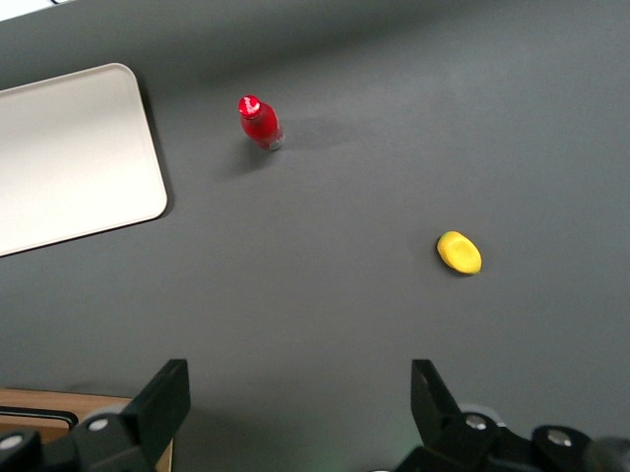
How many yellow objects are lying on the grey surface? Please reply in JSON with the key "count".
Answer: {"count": 1}
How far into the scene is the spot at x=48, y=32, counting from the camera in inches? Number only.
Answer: 25.4
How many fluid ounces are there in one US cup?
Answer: There are 8 US fluid ounces in one US cup.
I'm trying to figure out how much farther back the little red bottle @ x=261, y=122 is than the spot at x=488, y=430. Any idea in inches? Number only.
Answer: 16.4
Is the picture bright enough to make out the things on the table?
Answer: Yes, it's bright enough
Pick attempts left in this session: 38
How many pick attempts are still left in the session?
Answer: 38 pick attempts
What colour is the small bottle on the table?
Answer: Red
